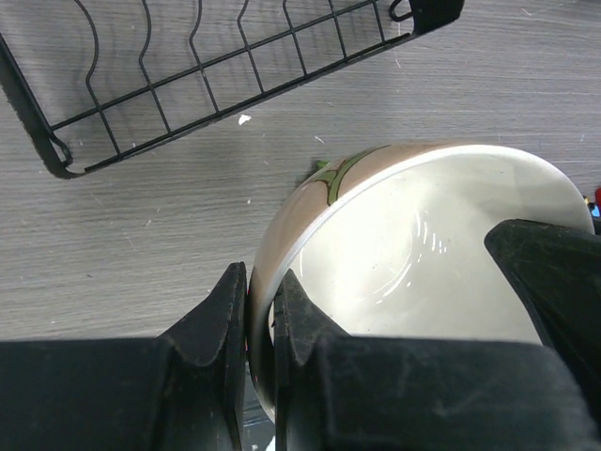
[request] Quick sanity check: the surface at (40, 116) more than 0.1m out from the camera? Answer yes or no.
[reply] Yes.
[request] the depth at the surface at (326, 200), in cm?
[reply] 11.1cm.
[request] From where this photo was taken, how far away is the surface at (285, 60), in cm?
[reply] 30.9cm.
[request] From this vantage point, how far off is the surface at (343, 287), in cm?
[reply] 17.4cm.
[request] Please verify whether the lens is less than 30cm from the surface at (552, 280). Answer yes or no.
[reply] Yes.
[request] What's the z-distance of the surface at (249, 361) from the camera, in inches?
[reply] 4.4in.
